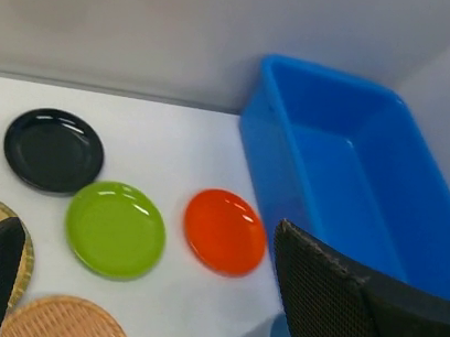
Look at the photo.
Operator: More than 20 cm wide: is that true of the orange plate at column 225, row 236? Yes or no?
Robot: No.
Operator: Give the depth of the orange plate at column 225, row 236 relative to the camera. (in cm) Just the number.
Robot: 70.4
